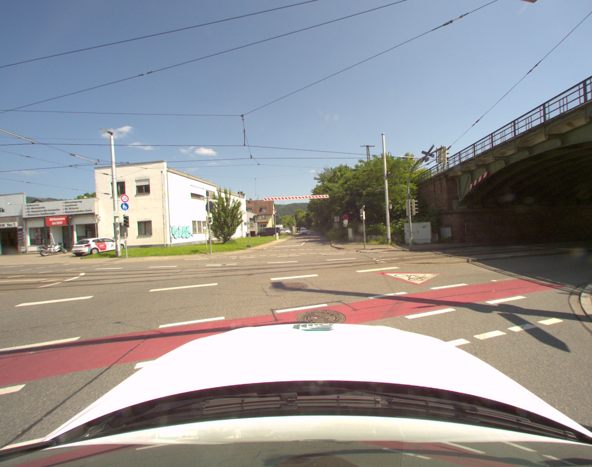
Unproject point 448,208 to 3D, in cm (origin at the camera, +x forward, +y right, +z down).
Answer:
(1987, 1266, -205)

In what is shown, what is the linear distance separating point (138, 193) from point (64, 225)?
9.60 meters

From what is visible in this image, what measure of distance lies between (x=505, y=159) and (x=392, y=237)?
392 inches

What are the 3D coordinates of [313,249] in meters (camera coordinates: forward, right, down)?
(20.27, 1.50, 1.32)

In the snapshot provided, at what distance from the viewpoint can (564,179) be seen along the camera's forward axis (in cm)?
1795

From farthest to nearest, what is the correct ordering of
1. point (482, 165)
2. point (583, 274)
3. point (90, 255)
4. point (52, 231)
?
point (52, 231), point (90, 255), point (482, 165), point (583, 274)

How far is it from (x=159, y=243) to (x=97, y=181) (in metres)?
9.64

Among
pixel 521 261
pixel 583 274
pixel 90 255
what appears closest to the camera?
pixel 583 274

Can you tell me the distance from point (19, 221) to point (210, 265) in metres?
31.5

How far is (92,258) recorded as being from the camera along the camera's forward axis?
20.6m

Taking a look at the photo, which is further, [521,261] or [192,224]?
[192,224]

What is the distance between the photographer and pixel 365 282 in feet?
22.3

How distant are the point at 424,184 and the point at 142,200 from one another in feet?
93.2

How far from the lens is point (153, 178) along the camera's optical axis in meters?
26.0

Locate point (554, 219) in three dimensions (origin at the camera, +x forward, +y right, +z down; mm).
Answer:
(20920, 23109, -1230)

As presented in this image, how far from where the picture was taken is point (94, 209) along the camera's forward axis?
1079 inches

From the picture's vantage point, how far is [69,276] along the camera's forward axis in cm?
1092

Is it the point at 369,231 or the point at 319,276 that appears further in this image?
the point at 369,231

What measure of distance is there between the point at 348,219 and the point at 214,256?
16173mm

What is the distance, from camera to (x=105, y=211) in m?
27.3

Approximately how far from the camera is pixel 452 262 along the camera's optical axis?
927cm

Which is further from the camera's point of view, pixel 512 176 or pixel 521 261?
pixel 512 176

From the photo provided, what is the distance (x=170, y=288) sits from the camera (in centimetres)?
723
